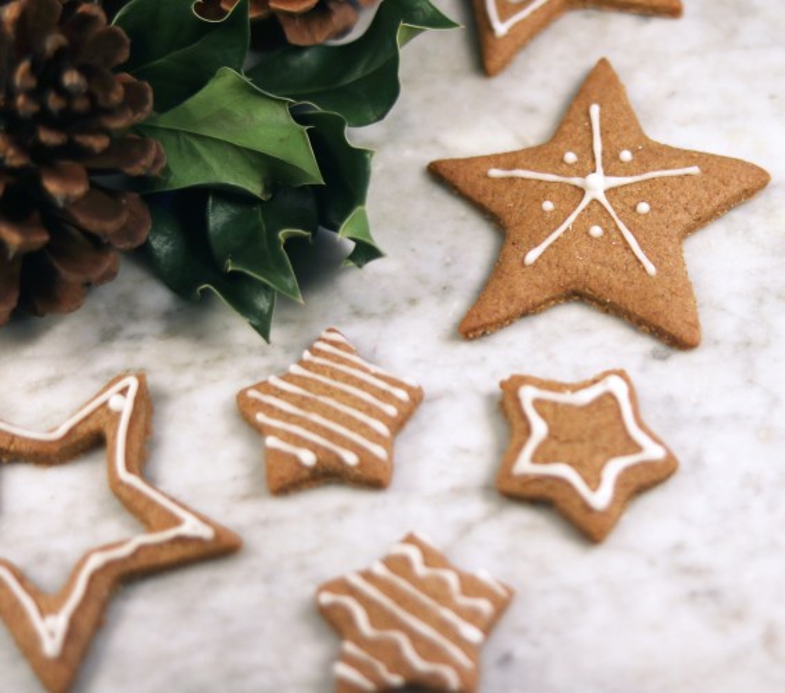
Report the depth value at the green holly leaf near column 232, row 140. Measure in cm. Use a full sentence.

In camera coordinates, the green holly leaf near column 232, row 140 has a depth of 50.0 cm.

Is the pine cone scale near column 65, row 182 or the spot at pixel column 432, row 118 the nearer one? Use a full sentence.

In this photo, of the pine cone scale near column 65, row 182 and the spot at pixel column 432, row 118, the one closer to the camera is the pine cone scale near column 65, row 182.

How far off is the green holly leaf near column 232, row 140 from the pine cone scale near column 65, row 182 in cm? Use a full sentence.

distance from the pine cone scale near column 65, row 182 to the green holly leaf near column 232, row 140 is roughly 5.4 cm

